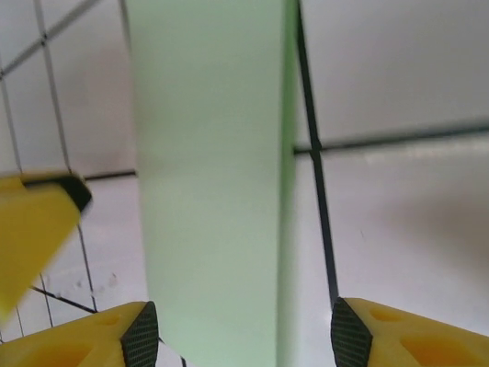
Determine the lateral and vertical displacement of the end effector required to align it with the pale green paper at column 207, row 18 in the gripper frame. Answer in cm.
Left by 1.5 centimetres and up by 6.7 centimetres.
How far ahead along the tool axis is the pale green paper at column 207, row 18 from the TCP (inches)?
3.8 inches.
